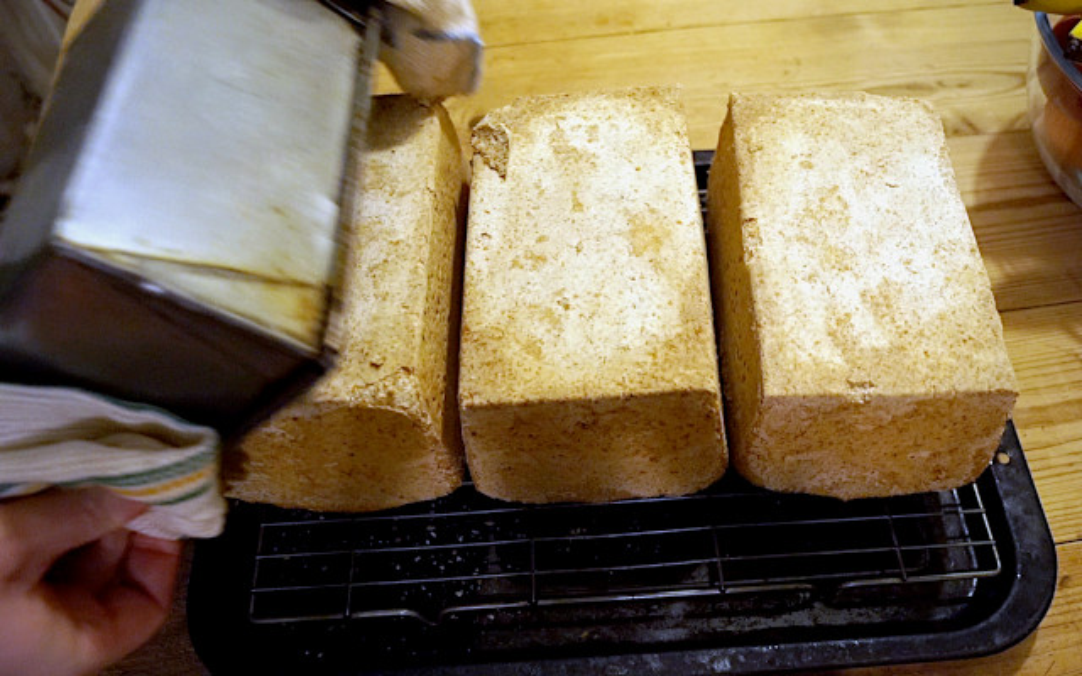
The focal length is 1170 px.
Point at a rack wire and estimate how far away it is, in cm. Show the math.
Position in the image: (614, 555)
Edges: (254, 570), (994, 539)
Span in the image = sqrt((994 - 254)^2 + (570 - 539)^2) = 741 px
True span ≈ 35.0 cm
Distance from the camera = focal length * true span / span in the image = 1170 * 35.0 / 741 = 55.3 cm
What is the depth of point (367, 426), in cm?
48.8
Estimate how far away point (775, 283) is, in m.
0.502
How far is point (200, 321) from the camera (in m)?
0.372
